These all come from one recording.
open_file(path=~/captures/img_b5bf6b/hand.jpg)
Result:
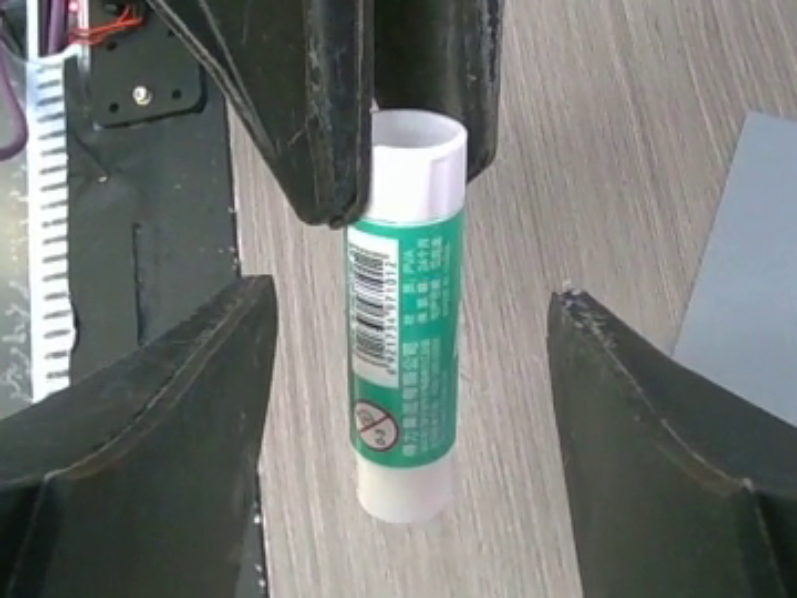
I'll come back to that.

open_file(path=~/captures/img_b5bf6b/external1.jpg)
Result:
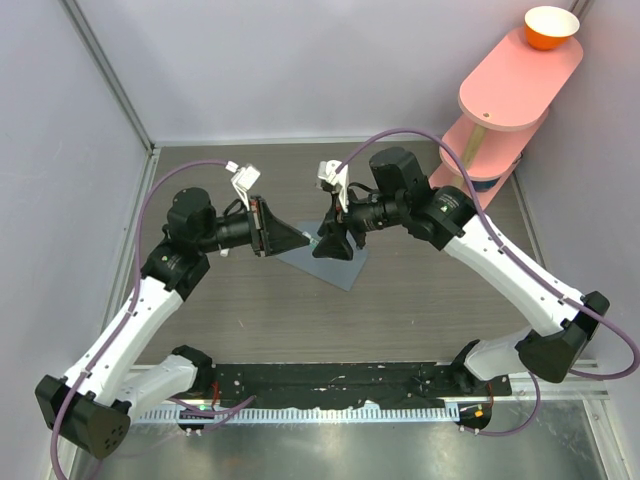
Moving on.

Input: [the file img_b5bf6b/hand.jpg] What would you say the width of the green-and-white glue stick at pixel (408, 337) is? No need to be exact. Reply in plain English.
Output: Roughly 0.02 meters.
